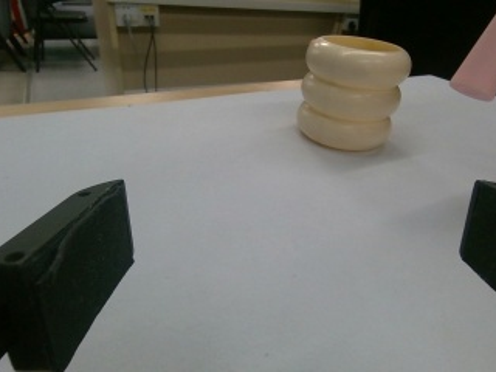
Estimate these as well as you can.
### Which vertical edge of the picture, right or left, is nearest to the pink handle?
right

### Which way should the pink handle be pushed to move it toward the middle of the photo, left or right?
left

